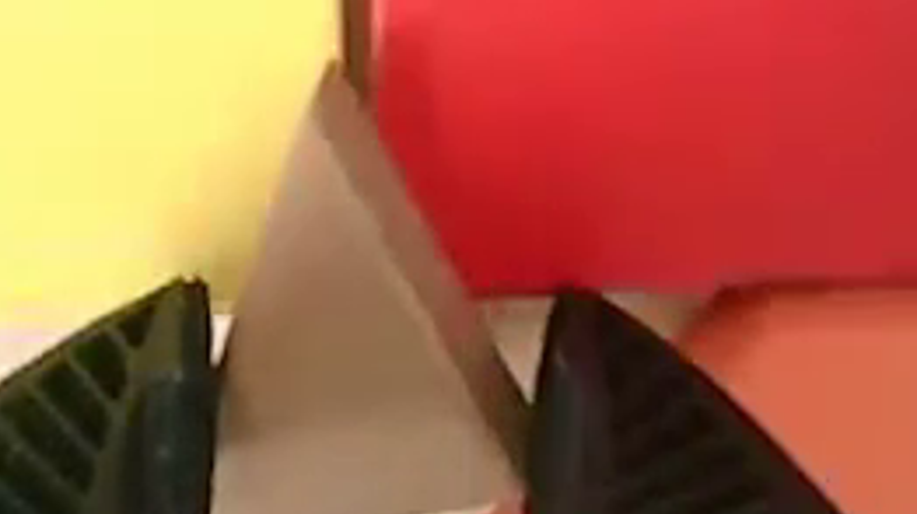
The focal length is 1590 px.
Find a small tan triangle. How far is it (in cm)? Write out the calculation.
Pixel: (372, 407)
Edge pixels: (239, 311), (524, 407)
Apparent size = √((524 − 239)² + (407 − 311)²) = 301 px
Physical size ≈ 2.2 cm
Depth = focal length × physical size ÷ apparent size = 1590 × 2.2 ÷ 301 = 11.6 cm
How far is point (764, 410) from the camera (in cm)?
12.8
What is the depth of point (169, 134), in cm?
12.0
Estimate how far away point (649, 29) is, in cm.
11.7
